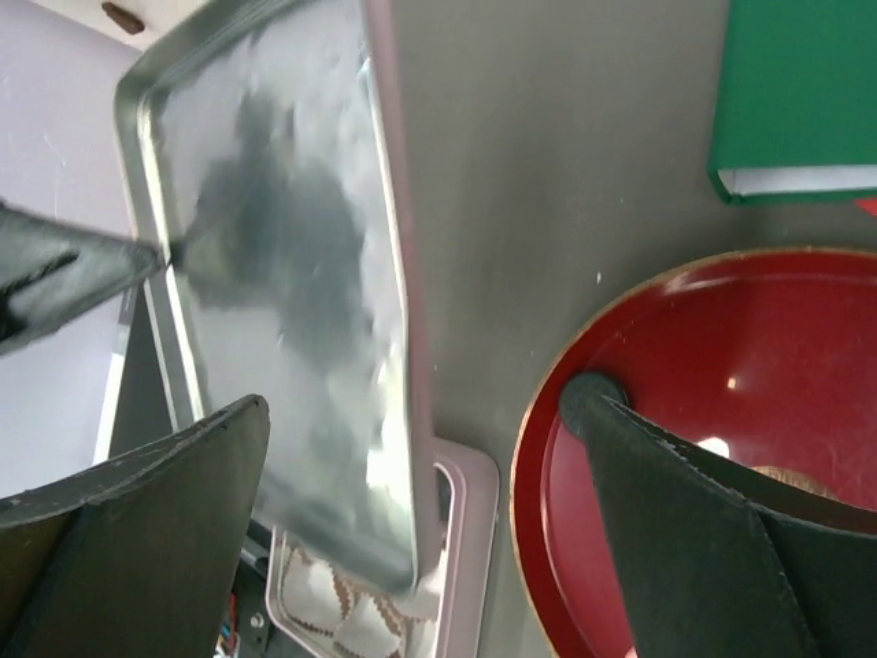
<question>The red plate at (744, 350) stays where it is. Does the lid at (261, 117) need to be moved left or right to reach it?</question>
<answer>Right</answer>
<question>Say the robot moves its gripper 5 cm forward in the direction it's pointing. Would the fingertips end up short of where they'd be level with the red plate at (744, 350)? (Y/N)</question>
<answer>Y</answer>
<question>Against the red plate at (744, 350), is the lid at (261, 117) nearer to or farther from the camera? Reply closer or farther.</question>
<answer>Closer</answer>
